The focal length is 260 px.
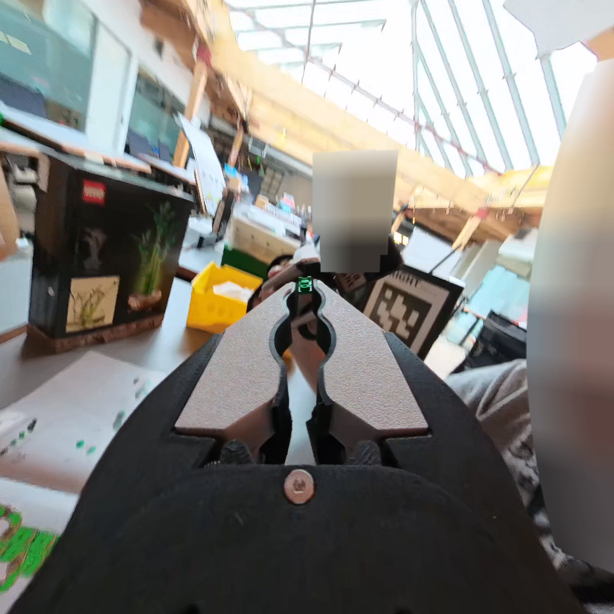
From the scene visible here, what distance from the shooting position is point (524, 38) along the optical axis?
443.4 centimetres

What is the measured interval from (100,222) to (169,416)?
0.393m

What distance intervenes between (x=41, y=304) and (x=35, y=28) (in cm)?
590.9

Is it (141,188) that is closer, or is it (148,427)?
(148,427)

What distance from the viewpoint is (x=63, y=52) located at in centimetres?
393.4

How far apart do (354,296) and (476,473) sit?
780mm

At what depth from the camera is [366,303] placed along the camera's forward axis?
0.790m

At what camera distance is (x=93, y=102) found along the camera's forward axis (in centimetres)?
473.0

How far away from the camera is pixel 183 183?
166.37 inches

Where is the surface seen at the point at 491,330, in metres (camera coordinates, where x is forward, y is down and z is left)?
(1.725, 0.160, -1.233)

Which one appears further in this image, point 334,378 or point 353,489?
point 334,378

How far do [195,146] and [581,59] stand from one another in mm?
6411

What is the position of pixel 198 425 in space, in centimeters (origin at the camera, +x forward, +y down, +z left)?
(6.5, 3.0, 2.7)

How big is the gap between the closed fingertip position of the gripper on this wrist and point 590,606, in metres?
0.384

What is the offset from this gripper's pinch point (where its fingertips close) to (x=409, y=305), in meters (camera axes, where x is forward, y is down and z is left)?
(0.543, 0.010, -0.276)

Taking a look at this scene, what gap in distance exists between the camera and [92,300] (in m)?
0.385

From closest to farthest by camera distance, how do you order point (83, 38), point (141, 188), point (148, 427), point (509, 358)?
point (148, 427) → point (141, 188) → point (509, 358) → point (83, 38)

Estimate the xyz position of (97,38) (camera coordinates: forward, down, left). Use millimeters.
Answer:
(4373, -4552, 3553)

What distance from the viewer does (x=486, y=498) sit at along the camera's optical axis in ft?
0.169

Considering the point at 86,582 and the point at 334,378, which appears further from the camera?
the point at 334,378

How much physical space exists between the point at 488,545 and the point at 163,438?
68 mm

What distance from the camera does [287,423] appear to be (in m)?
0.433

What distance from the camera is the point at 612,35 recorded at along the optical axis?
175.6 cm

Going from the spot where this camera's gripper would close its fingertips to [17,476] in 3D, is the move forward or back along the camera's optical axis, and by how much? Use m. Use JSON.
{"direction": "forward", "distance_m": 0.088}

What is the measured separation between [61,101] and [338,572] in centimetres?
666.2

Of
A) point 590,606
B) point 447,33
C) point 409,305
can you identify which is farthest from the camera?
point 447,33

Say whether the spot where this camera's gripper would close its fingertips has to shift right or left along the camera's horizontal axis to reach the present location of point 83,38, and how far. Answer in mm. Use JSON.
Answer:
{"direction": "left", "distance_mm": 3595}
